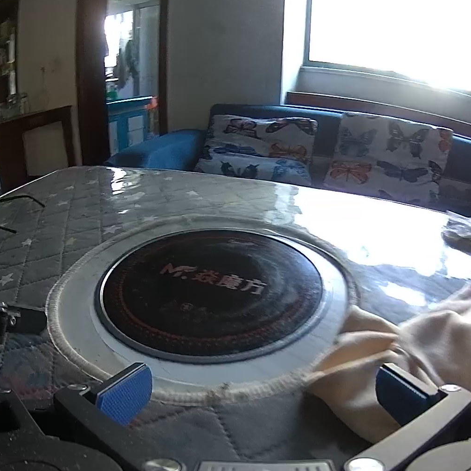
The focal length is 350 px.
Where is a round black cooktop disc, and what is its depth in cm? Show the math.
Position in the image: (207, 295)
Opposite edges: (96, 299), (323, 293)
Size in the image = √((323 − 96)² + (299 − 293)²) = 227 px
Physical size ≈ 22.0 cm
Depth = focal length × physical size ÷ size in the image = 350 × 22.0 ÷ 227 = 33.9 cm
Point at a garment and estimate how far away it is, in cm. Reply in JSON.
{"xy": [467, 342], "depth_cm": 21.3}
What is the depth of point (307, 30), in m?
2.135
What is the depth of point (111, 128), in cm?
284.3
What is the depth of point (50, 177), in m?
0.673
